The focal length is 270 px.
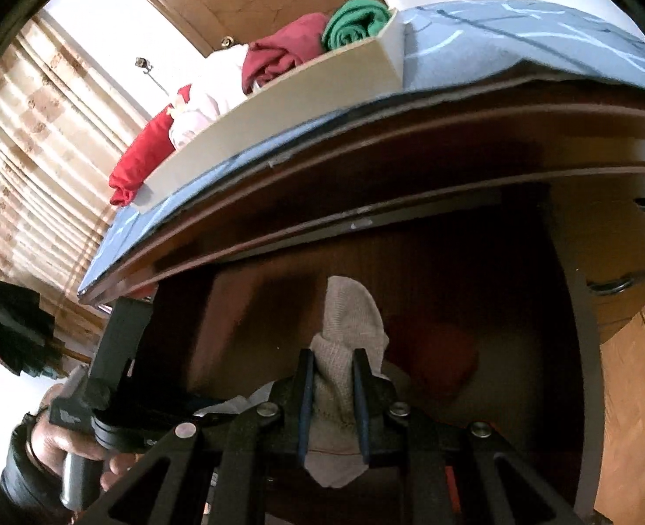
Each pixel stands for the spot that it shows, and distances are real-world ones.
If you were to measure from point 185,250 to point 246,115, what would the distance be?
0.108 metres

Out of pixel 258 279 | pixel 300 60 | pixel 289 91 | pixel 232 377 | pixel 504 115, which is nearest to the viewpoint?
pixel 504 115

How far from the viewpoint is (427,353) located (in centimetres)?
17.2

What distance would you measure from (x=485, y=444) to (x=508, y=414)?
0.110 metres

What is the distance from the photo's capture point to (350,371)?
10.2 centimetres

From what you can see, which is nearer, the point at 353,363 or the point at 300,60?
the point at 353,363

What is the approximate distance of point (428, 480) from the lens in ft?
0.140

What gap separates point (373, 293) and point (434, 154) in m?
0.145

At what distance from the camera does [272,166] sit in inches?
4.86

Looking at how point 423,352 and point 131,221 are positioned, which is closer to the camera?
point 423,352

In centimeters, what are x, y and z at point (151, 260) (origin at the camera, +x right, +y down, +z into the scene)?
(-14.4, -0.5, 19.4)

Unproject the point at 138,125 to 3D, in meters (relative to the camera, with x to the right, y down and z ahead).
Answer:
(-0.907, -0.701, 0.975)

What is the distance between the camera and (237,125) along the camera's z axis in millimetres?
133

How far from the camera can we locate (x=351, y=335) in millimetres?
116

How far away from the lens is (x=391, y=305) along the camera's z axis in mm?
209

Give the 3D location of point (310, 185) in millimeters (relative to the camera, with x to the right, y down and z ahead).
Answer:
(-6, -36, 123)

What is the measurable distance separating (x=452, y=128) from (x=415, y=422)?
10.2cm

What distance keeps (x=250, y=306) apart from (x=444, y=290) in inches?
8.19

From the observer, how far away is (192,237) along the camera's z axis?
164 mm

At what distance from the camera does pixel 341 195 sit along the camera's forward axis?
5.14 inches

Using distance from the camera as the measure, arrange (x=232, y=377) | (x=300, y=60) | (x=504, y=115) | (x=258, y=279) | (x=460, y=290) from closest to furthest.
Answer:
(x=504, y=115) < (x=300, y=60) < (x=460, y=290) < (x=232, y=377) < (x=258, y=279)

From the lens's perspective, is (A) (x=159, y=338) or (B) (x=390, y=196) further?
(A) (x=159, y=338)

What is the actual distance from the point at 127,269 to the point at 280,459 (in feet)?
0.822
